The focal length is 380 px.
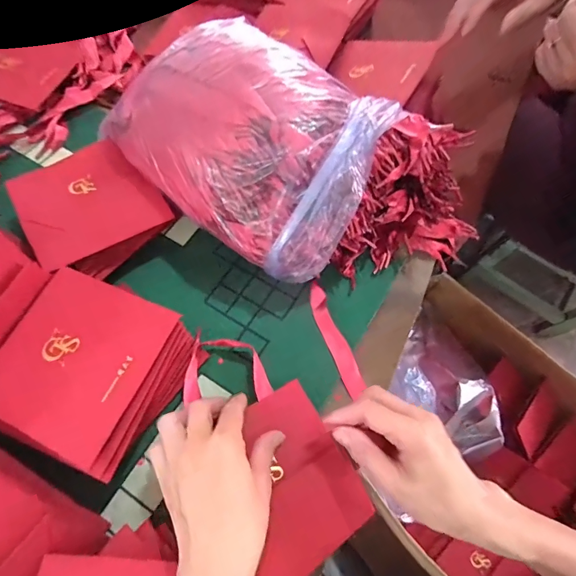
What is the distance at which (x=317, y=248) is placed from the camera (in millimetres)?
377

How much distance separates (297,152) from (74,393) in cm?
28.7

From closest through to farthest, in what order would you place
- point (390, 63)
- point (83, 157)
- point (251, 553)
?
point (251, 553) → point (83, 157) → point (390, 63)

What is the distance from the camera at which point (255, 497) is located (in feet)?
0.873

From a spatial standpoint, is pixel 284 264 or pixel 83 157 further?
pixel 83 157

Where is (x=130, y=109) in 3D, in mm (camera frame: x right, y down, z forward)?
(-164, -186, 392)

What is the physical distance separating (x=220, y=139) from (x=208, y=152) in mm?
17

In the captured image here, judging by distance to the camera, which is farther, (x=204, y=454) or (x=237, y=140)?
(x=237, y=140)

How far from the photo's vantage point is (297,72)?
0.368 m

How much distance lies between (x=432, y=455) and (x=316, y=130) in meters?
0.288

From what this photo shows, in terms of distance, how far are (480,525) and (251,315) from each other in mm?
272

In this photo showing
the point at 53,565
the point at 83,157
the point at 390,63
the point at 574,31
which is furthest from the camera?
the point at 390,63

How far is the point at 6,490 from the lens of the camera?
0.289m

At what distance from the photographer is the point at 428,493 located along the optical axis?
0.898ft

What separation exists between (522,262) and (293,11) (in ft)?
2.617

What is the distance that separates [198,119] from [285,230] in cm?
13.1

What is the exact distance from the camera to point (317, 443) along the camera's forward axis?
0.351 m

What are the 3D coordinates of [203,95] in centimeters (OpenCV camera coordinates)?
(-8.0, -18.2, 35.6)

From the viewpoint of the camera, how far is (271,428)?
0.355 meters

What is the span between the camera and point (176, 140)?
361 mm

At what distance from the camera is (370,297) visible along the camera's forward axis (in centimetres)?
43.1

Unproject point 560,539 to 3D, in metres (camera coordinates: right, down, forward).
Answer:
(0.206, 0.190, 0.285)

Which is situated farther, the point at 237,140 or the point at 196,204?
the point at 196,204
